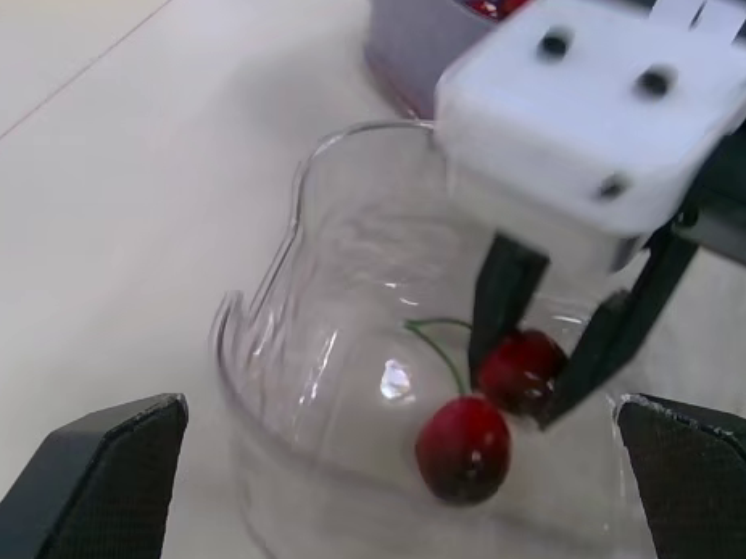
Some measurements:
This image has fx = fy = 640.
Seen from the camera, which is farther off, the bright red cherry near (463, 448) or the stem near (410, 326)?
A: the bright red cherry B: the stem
B: the stem
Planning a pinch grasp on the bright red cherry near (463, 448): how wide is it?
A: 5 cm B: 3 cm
B: 3 cm
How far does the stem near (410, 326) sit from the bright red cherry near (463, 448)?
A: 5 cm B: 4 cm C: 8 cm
C: 8 cm
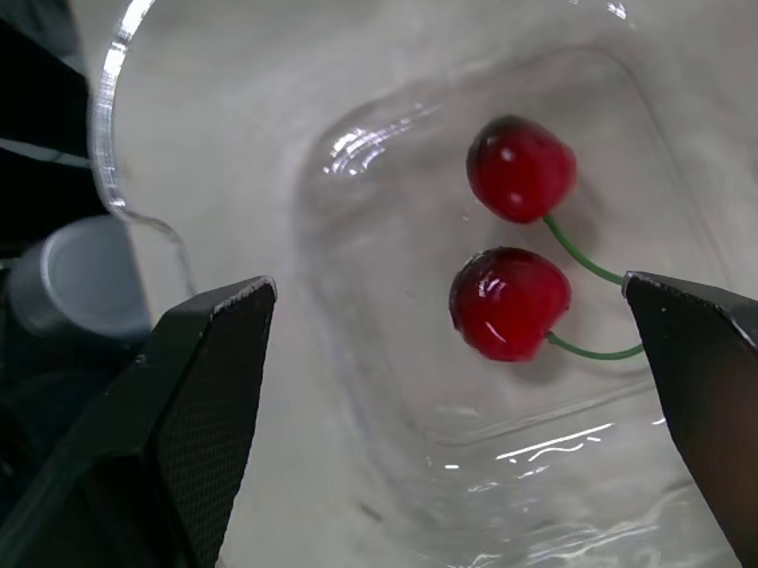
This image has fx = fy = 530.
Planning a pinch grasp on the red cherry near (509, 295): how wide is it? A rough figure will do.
3 cm.
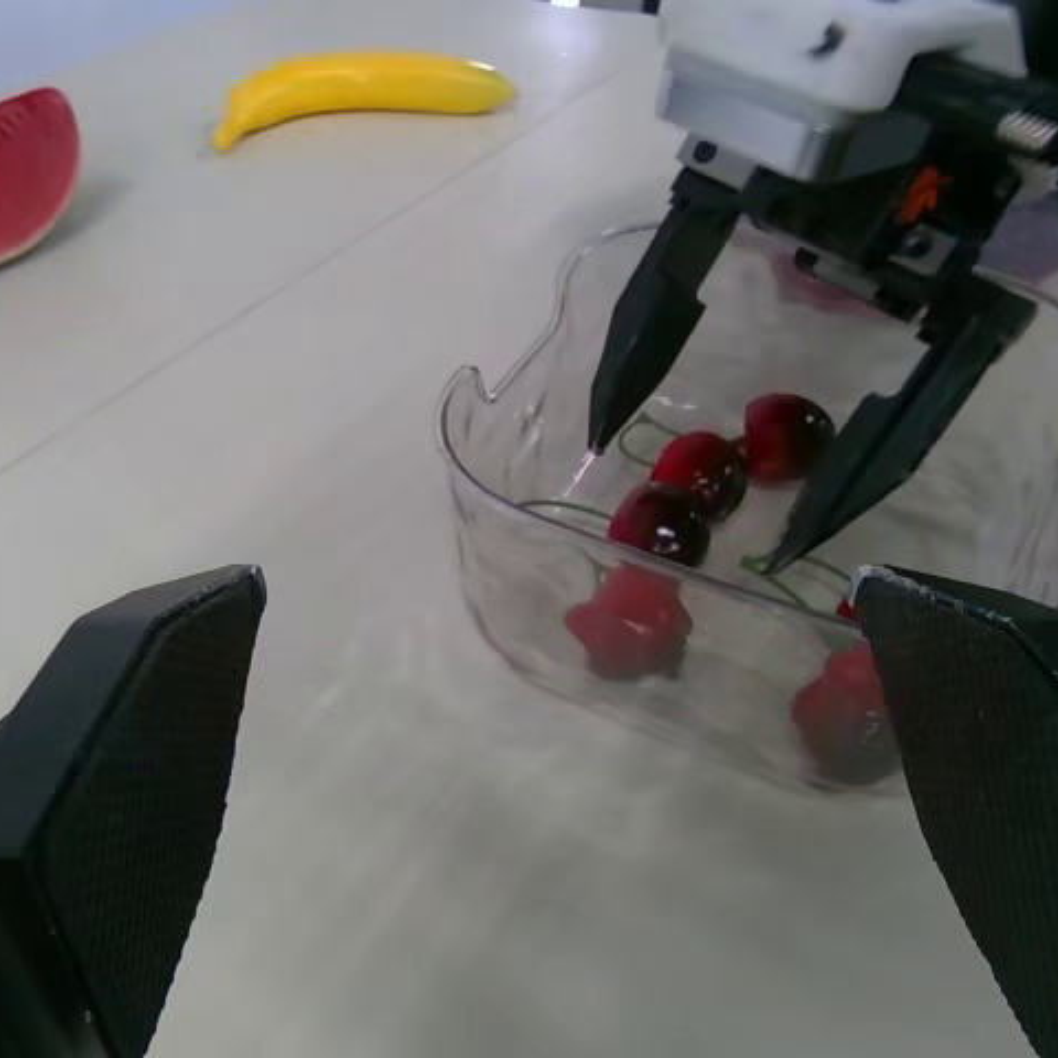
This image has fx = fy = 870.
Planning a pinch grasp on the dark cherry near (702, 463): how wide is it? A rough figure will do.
3 cm.
